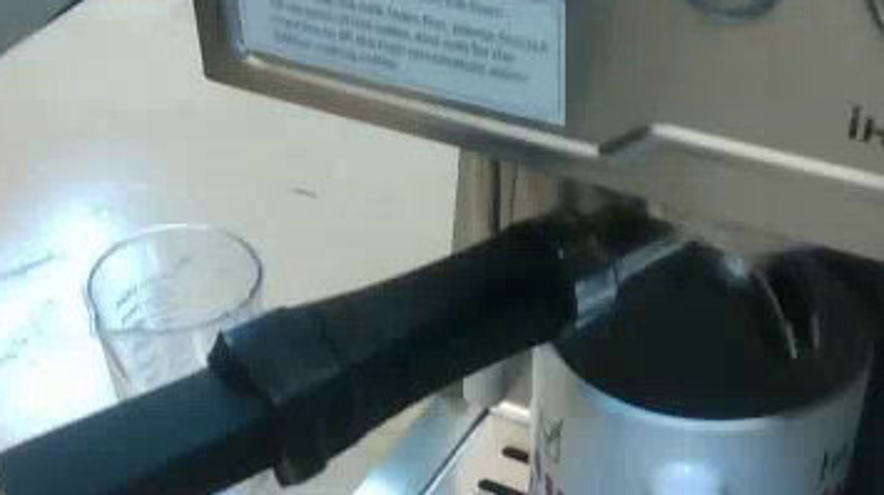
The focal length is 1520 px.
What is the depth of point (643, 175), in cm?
27.1
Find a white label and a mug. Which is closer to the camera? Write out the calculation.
White label: at (409, 28), depth ~ 27.7 cm
Mug: at (718, 488), depth ~ 34.4 cm
Depths: 27.7 < 34.4
Answer: white label
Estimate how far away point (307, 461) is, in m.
0.288
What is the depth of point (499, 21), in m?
0.267
